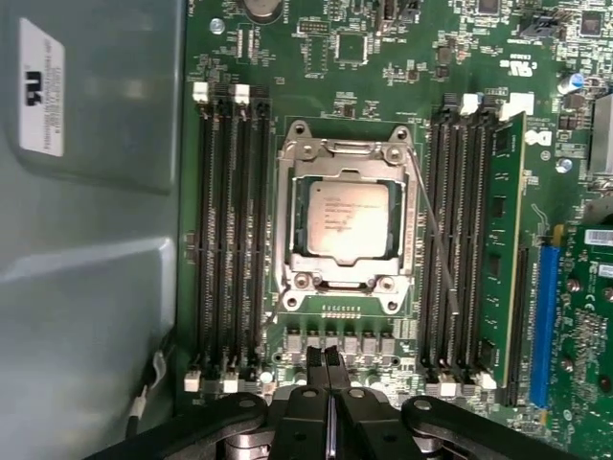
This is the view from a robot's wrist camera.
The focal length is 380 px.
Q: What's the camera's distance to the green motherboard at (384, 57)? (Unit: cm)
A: The green motherboard at (384, 57) sits about 20.8cm away.
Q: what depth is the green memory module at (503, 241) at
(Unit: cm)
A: 19.2cm or so.
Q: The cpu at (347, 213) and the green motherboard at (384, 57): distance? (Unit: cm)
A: Just about 8.9cm.
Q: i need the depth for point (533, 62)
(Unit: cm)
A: Depth: 21.0cm.
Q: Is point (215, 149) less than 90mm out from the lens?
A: No.
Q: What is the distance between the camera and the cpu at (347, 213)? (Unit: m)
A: That's 0.203m.
